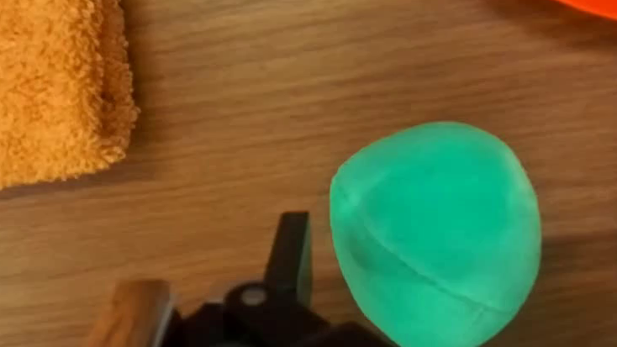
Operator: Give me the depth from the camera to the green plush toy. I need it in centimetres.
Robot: 17.0 centimeters.
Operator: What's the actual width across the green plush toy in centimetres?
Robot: 6.0 centimeters.
